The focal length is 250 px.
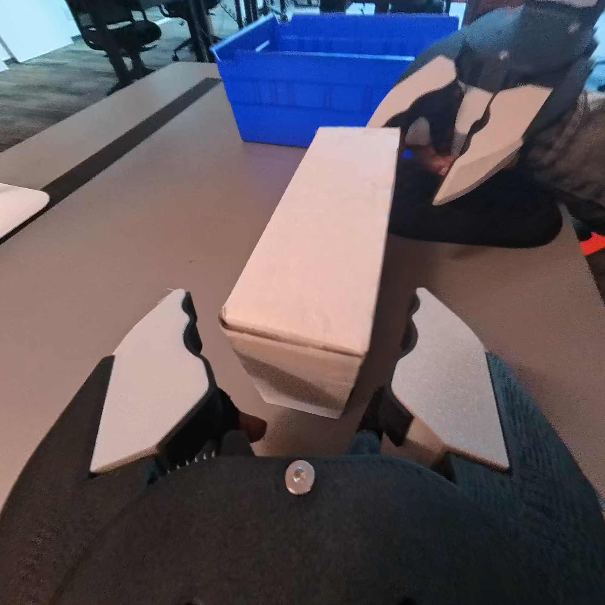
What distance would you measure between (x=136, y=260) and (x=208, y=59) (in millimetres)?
3481

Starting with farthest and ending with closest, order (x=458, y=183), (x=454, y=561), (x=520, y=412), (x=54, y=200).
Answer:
(x=54, y=200) > (x=458, y=183) > (x=520, y=412) > (x=454, y=561)

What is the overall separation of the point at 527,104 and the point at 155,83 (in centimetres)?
68.6

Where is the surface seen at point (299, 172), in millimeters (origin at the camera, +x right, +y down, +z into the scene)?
(-1, -69, 136)

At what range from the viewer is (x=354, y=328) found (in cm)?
8.2

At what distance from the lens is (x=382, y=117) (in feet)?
0.577

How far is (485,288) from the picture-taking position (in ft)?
0.715

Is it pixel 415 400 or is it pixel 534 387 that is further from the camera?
pixel 534 387

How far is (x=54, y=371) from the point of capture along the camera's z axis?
0.188 meters

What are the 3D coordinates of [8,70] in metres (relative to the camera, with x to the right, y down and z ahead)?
(-3.487, -2.757, 3.016)

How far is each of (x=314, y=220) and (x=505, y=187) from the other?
268 millimetres

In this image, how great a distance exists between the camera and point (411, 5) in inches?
47.87

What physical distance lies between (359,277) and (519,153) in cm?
25.6

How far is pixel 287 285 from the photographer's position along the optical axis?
9.3 cm

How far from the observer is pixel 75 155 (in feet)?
1.227

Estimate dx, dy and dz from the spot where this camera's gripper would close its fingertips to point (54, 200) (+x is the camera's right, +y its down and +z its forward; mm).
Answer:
(-304, -115, 167)

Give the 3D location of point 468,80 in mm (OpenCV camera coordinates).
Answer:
(119, -160, 183)

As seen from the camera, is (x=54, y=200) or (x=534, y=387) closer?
(x=534, y=387)

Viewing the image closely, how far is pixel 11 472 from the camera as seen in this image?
0.153 metres

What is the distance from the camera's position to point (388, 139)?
15.2 cm

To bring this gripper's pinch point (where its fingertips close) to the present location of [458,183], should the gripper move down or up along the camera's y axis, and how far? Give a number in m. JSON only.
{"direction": "up", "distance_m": 0.061}

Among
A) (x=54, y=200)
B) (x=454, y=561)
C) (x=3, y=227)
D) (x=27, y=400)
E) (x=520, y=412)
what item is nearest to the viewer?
(x=454, y=561)

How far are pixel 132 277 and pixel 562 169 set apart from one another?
414 millimetres

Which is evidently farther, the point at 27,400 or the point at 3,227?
the point at 3,227

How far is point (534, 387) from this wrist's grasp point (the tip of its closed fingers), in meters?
0.173

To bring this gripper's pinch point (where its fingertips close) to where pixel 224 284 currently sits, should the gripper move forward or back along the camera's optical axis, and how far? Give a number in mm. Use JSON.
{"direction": "forward", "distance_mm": 86}

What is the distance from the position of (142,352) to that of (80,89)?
4.018m
